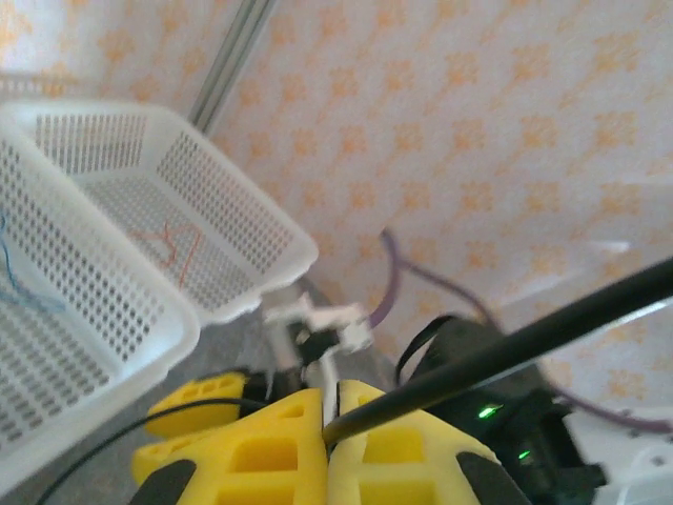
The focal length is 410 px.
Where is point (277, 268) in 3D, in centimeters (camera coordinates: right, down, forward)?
(-8.2, 2.3, 62.3)

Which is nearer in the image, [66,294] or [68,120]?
[66,294]

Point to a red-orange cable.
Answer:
[190,256]

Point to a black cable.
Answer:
(506,352)

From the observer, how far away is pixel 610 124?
542 millimetres

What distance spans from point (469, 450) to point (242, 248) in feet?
1.97

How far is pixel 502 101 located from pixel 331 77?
0.27 metres

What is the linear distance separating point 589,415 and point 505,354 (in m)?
0.30

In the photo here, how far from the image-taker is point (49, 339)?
394 millimetres

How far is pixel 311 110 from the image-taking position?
2.342 ft

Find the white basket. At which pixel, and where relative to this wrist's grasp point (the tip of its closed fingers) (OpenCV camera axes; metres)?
(244, 202), offset (-0.134, -0.112, 0.538)

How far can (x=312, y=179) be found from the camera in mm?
749

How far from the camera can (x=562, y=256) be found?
60.9 cm

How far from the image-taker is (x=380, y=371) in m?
0.67

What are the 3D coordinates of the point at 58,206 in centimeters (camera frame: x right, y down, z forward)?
(-27.1, -4.6, 40.8)

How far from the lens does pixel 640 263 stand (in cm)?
56.9

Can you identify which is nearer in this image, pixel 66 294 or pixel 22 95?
pixel 66 294

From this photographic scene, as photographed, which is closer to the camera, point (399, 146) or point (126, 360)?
point (126, 360)

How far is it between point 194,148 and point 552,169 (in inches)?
21.01

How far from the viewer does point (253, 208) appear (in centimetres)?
62.8
